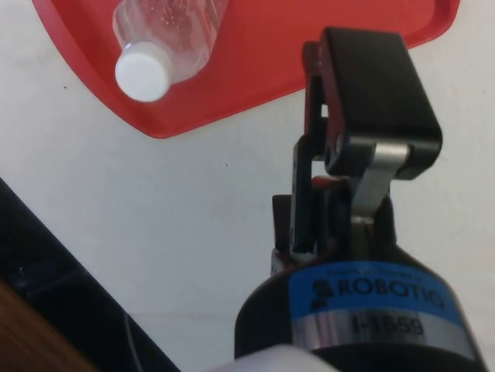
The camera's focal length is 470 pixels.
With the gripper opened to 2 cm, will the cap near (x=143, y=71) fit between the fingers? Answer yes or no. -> No
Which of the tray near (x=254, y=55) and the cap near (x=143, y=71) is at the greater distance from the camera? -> tray
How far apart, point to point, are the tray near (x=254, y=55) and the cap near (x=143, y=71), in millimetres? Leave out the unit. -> 247
